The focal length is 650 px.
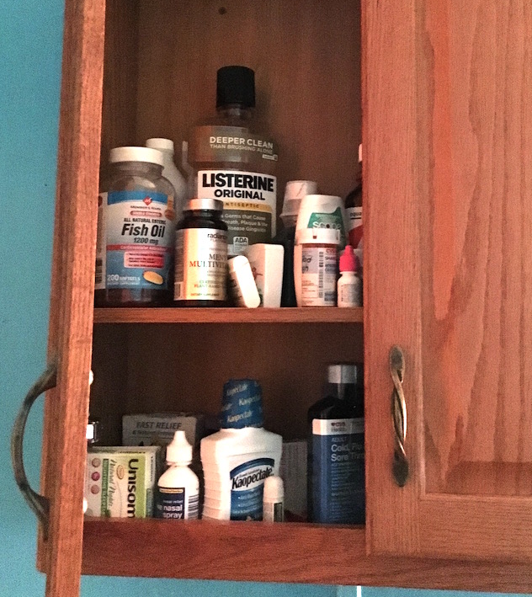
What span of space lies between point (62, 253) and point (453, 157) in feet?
1.21

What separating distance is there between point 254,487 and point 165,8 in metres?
0.66

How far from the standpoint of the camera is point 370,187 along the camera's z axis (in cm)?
61

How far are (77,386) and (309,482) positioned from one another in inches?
12.3

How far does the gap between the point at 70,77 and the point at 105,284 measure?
0.72ft

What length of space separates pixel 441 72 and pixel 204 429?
485mm

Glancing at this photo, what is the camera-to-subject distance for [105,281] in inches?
27.8

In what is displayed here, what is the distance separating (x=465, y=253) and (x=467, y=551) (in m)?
0.27

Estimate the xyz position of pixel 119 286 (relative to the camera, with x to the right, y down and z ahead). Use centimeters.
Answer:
(-16, -1, 70)

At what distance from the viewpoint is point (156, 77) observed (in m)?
0.90

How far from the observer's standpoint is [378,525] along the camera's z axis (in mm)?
586

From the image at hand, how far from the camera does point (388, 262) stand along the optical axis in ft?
1.97

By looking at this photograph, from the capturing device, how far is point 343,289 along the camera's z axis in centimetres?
66

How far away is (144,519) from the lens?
66 centimetres

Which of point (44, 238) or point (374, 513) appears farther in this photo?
point (44, 238)

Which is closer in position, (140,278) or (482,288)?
(482,288)

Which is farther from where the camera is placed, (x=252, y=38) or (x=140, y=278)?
(x=252, y=38)

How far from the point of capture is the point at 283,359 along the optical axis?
0.84 m

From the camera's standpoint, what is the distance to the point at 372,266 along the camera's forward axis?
60cm

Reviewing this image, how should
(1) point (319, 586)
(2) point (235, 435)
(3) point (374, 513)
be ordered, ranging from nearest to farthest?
(3) point (374, 513) → (2) point (235, 435) → (1) point (319, 586)

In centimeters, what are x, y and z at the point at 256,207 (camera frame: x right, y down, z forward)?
(-1, -11, 77)

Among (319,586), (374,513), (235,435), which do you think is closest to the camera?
(374,513)

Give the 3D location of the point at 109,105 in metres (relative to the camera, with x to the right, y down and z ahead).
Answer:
(-0.19, -0.23, 0.79)
